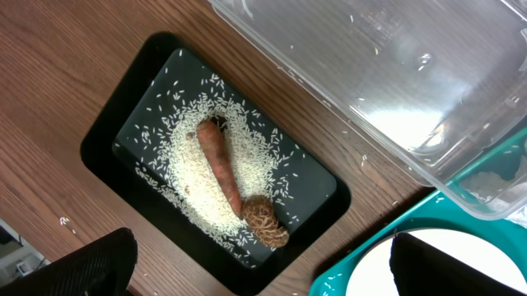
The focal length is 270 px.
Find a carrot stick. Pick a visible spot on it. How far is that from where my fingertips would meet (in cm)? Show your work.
Where the fingertips would meet: pixel (261, 243), depth ≈ 9.5 cm
Carrot stick: pixel (207, 131), depth ≈ 29.6 cm
Ahead = object depth − fingertip depth = 29.6 − 9.5 = 20.1 cm
Right of the fingertips ≈ -6.1 cm
Down from the fingertips ≈ -5.3 cm
Distance = √(ahead² + right² + down²) = √(20.1² + (-6.1)² + (-5.3)²) = 21.7 cm
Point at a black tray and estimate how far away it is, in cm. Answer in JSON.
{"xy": [244, 266], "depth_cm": 34.7}
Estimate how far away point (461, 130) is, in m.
0.28
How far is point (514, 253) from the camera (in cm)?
29.3
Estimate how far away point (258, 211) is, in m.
0.30
